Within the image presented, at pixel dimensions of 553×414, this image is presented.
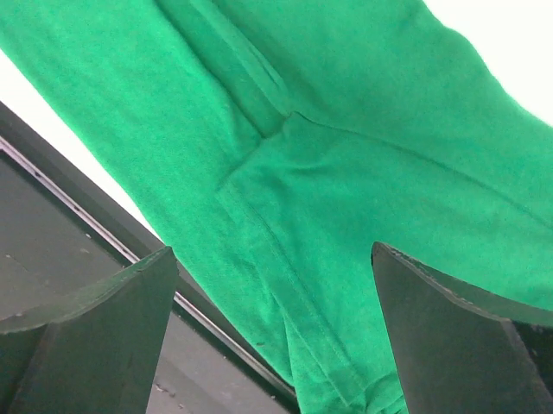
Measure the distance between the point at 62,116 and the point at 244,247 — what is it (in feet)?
0.52

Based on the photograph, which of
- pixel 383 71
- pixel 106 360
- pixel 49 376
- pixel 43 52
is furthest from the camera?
pixel 43 52

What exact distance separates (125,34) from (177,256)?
0.501 ft

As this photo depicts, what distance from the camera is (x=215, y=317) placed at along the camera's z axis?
0.826ft

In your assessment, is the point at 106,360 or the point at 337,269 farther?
the point at 337,269

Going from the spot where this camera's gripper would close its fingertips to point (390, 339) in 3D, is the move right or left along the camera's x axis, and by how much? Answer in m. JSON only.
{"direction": "right", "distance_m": 0.044}

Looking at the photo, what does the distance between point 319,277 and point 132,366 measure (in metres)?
0.14

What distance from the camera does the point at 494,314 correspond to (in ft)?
0.23

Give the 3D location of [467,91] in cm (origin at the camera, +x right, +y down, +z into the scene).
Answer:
(10.5, -6.5, 18.4)

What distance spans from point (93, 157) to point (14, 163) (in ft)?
0.22

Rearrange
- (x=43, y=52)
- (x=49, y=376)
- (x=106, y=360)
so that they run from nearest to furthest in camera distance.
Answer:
(x=49, y=376) < (x=106, y=360) < (x=43, y=52)

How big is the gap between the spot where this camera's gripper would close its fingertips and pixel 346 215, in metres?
0.08

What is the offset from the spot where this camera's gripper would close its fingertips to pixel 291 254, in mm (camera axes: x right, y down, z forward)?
(11, 13, 75)

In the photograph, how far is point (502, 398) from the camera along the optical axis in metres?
0.07

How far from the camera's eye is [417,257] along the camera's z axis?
210 millimetres

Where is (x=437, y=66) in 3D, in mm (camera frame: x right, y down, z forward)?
(88, -78, 184)

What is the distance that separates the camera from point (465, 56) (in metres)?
0.18

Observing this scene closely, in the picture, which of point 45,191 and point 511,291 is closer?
point 511,291

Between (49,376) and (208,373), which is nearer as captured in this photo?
(49,376)

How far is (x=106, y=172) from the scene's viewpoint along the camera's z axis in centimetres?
24.0

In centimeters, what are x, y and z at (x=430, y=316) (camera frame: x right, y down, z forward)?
(4.3, 3.0, 9.2)

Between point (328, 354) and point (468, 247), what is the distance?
0.383 ft

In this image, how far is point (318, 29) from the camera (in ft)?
0.63

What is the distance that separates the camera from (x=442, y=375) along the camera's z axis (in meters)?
0.09

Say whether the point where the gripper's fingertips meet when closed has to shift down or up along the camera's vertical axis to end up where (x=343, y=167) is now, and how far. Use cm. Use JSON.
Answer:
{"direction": "up", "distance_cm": 4.3}

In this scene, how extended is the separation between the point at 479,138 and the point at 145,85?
0.21 m

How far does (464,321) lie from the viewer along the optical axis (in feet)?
0.25
